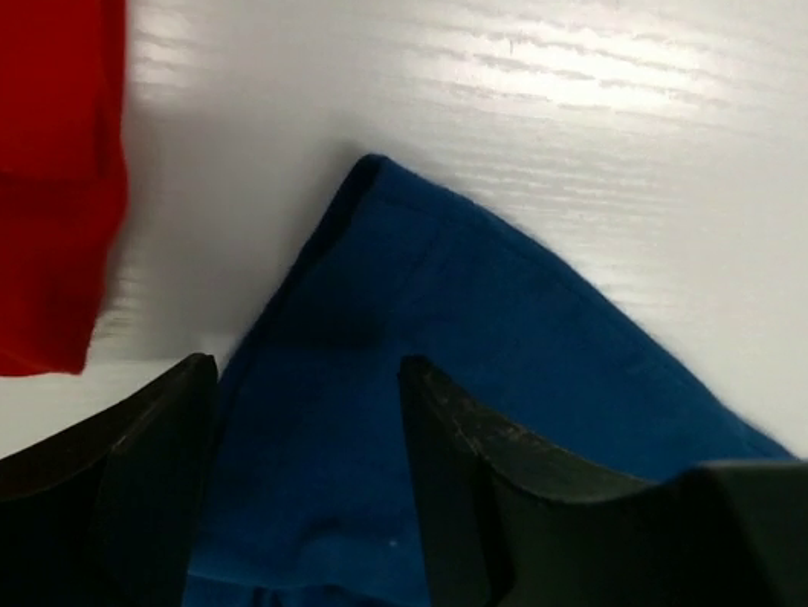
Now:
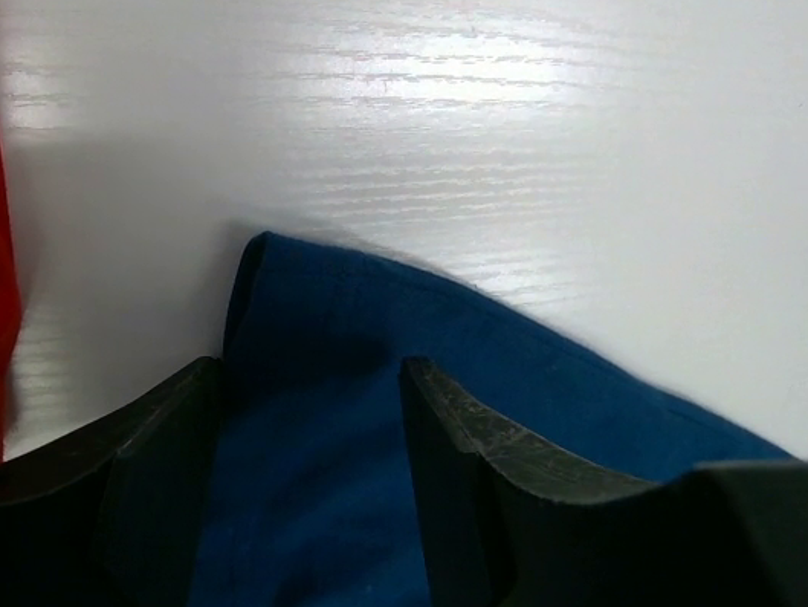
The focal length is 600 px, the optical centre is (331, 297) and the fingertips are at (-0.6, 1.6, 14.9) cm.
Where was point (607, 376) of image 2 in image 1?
[691, 393]
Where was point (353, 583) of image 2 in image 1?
[379, 533]
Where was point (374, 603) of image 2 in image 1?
[396, 559]
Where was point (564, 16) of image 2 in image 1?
out of view
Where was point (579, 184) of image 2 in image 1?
[699, 185]
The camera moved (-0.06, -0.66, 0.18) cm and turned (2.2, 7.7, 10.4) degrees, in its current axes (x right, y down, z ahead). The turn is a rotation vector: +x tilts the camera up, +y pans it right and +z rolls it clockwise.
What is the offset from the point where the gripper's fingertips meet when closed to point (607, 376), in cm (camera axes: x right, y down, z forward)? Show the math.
Match in image 1: (691, 393)
Lens distortion: small
Without the rotation = (691, 393) rotated by (-2.2, -7.7, -10.4) degrees = (603, 354)
Disparity in y = 354 - 376 = -22 px
Pixels from centre = 354 - 297 = 57 px
Depth = (focal length · move down - pixels from centre · move ahead) / disparity = (600 · (-0.66) - 57 · 0.18) / (-22) = (-396 - 10.26) / (-22) = -406.26 / (-22) = 18.5 cm
Right of the camera = (x - centre x) · depth / focal length = (607 - 331) · 18.5 / 600 = 8.5 cm
Down from the camera = (y - centre y) · depth / focal length = (376 - 297) · 18.5 / 600 = 2.4 cm
From the fingertips = (right, down, depth) - fingertips = (8.5, 2.4, 18.5) - (-0.6, 1.6, 14.9) = (9.1, 0.8, 3.6) cm
Between the fingers? no
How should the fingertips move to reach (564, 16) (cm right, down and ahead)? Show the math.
Match in image 1: out of view, so can't triangulate
Depth ≈ 14.5 cm
Right of the camera = (x - centre x) · depth / focal length = (564 - 331) · 14.5 / 600 = 5.6 cm
Down from the camera = (y - centre y) · depth / focal length = (16 - 297) · 14.5 / 600 = -6.8 cm
From the fingertips = (right, down, depth) - fingertips = (5.6, -6.8, 14.5) - (-0.6, 1.6, 14.9) = (6.2, -8.4, -0.4) cm
Between the fingers? no
